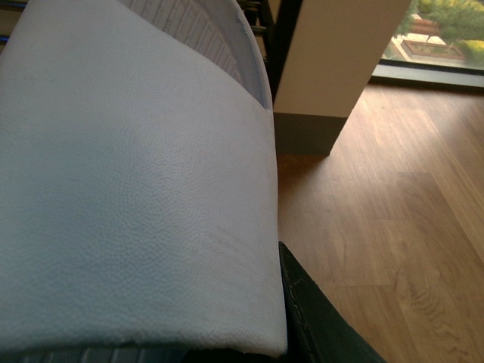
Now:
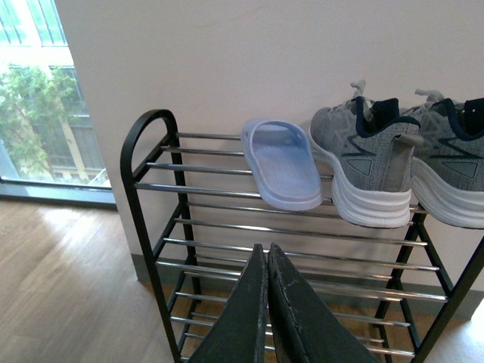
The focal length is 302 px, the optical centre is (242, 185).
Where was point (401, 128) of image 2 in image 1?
out of view
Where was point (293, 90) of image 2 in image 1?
out of view
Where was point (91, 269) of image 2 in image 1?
out of view
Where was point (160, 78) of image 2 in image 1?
out of view
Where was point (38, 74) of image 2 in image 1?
out of view
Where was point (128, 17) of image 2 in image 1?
out of view
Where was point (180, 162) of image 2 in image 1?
out of view
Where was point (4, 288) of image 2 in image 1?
out of view
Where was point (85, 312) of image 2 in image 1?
out of view
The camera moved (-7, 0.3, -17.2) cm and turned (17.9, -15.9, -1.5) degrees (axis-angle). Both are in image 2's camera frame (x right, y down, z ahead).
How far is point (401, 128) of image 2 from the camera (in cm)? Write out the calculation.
In image 1: out of view, so can't triangulate
Depth by eye: about 27.4 cm
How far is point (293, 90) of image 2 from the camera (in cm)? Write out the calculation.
In image 1: out of view, so can't triangulate
Depth by eye: about 50.6 cm
